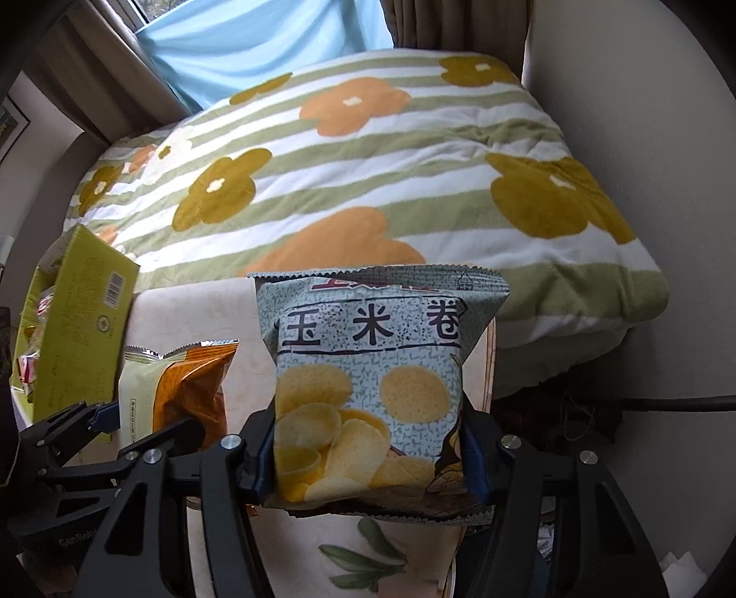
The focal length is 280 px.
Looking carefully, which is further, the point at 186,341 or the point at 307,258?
the point at 307,258

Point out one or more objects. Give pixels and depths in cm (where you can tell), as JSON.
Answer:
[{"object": "dark cable", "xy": [667, 405]}, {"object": "light blue cloth", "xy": [258, 46]}, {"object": "grey-blue corn chip bag", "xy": [373, 368], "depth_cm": 8.2}]

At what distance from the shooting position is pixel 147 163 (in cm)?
75.7

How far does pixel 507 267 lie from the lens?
12.58 inches

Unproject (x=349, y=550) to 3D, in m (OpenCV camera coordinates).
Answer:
(-0.013, 0.170, 0.149)

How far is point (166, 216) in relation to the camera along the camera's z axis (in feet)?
1.94

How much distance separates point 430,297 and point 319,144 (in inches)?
23.90

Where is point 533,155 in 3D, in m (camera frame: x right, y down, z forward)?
(0.315, -0.301, 0.405)

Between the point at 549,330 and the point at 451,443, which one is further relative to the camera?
the point at 549,330

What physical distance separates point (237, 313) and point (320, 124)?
0.57 m

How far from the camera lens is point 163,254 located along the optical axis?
1.760 feet

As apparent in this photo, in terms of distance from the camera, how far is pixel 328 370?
0.271 ft

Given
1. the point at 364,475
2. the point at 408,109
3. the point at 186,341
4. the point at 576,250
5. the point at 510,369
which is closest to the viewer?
the point at 364,475

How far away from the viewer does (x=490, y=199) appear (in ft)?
1.16

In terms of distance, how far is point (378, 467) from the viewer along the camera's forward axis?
0.229ft

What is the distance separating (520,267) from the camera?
1.032 ft

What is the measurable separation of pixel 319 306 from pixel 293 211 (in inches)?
18.05

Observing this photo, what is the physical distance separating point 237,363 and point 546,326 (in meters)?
0.36
